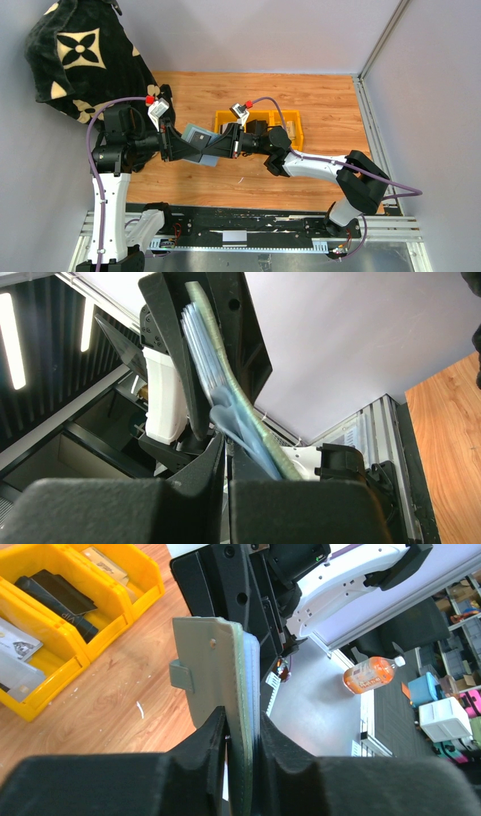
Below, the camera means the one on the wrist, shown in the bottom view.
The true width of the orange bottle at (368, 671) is 10.5 cm.
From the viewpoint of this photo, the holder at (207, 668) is 13.2 cm away.
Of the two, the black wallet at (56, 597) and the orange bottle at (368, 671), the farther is the orange bottle.
